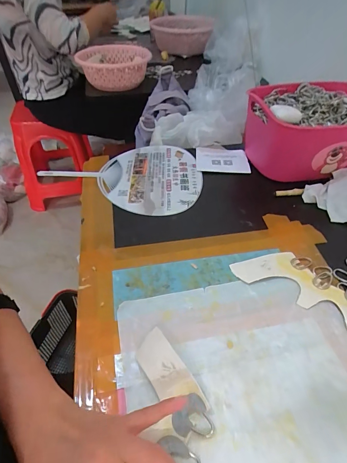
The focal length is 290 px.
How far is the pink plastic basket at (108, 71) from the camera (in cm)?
91.8
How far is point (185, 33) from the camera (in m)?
1.050
